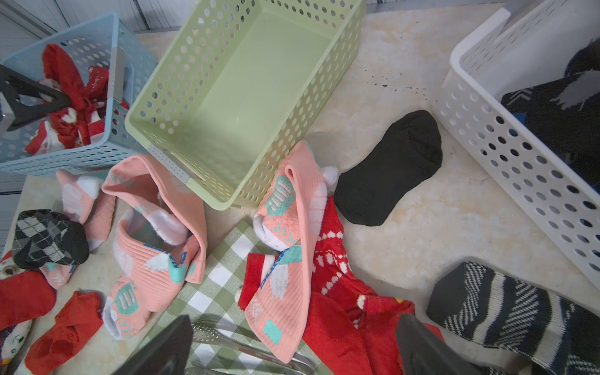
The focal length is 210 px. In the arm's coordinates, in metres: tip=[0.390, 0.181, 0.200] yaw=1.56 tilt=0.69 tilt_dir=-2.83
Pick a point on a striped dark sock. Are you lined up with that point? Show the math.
Striped dark sock: at (506, 308)
Spot straight below the gripper: (333, 270)
Gap right in the picture ≈ 0.173 m
Gap up in the picture ≈ -0.028 m
Picture right, in the arm's axes = (cos(yaw), sin(yaw)) = (cos(1.56), sin(1.56)) = (0.011, 1.000)
Picture up, in the arm's axes = (-sin(yaw), cos(yaw)) = (-1.000, 0.011)
Move = gap right × picture right + gap up × picture up = 0.173 × (0.011, 1.000) + (-0.028) × (-1.000, 0.011) = (0.030, 0.173) m
Goal = tip + move = (0.390, 0.181) + (0.030, 0.173) = (0.420, 0.354) m
Length of the move = √(0.030² + 0.173²) = 0.176 m
Lined up (within 0.02 m)? 0.176 ≥ 0.02, so no
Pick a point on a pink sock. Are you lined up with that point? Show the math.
Pink sock: at (292, 253)
Spot straight below the gripper: (333, 270)
Gap right in the picture ≈ -0.047 m
Gap up in the picture ≈ 0.019 m
Picture right, in the arm's axes = (cos(yaw), sin(yaw)) = (cos(1.56), sin(1.56)) = (0.011, 1.000)
Picture up, in the arm's axes = (-sin(yaw), cos(yaw)) = (-1.000, 0.011)
Move = gap right × picture right + gap up × picture up = -0.047 × (0.011, 1.000) + 0.019 × (-1.000, 0.011) = (-0.020, -0.047) m
Goal = tip + move = (0.390, 0.181) + (-0.020, -0.047) = (0.370, 0.134) m
Length of the move = √((-0.020)² + (-0.047)²) = 0.051 m
Lined up (within 0.02 m)? 0.051 ≥ 0.02, so no
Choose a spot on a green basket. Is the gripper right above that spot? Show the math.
Green basket: at (181, 97)
Spot straight below the gripper: (333, 270)
Gap right in the picture ≈ -0.216 m
Gap up in the picture ≈ 0.231 m
Picture right, in the arm's axes = (cos(yaw), sin(yaw)) = (cos(1.56), sin(1.56)) = (0.011, 1.000)
Picture up, in the arm's axes = (-sin(yaw), cos(yaw)) = (-1.000, 0.011)
Move = gap right × picture right + gap up × picture up = -0.216 × (0.011, 1.000) + 0.231 × (-1.000, 0.011) = (-0.233, -0.213) m
Goal = tip + move = (0.390, 0.181) + (-0.233, -0.213) = (0.157, -0.032) m
Length of the move = √((-0.233)² + (-0.213)²) = 0.316 m
Lined up (within 0.02 m)? 0.316 ≥ 0.02, so no
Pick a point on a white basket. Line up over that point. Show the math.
White basket: at (480, 136)
Spot straight below the gripper: (333, 270)
Gap right in the picture ≈ 0.158 m
Gap up in the picture ≈ 0.135 m
Picture right, in the arm's axes = (cos(yaw), sin(yaw)) = (cos(1.56), sin(1.56)) = (0.011, 1.000)
Picture up, in the arm's axes = (-sin(yaw), cos(yaw)) = (-1.000, 0.011)
Move = gap right × picture right + gap up × picture up = 0.158 × (0.011, 1.000) + 0.135 × (-1.000, 0.011) = (-0.133, 0.159) m
Goal = tip + move = (0.390, 0.181) + (-0.133, 0.159) = (0.257, 0.340) m
Length of the move = √((-0.133)² + 0.159²) = 0.207 m
Lined up to begin with (within 0.02 m)? 0.207 ≥ 0.02, so no
